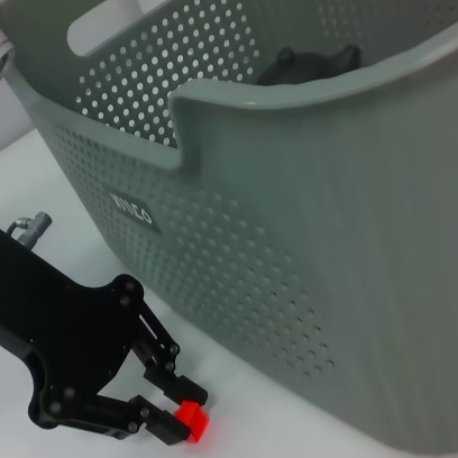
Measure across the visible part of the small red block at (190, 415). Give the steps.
Physical size ≈ 2.1 cm
Edge pixels: (184, 401), (201, 438)
Size in pixels = √((201 - 184)² + (438 - 401)²) = 41 px
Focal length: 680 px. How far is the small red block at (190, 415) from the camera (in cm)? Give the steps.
Distance = focal length · physical size / size in pixels = 680 · 2.1 / 41 = 34.8 cm
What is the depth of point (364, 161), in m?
0.191
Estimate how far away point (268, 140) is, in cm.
20.5
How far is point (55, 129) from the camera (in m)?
0.400
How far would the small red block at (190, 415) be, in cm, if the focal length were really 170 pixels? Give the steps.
Distance = focal length · physical size / size in pixels = 170 · 2.1 / 41 = 8.7 cm
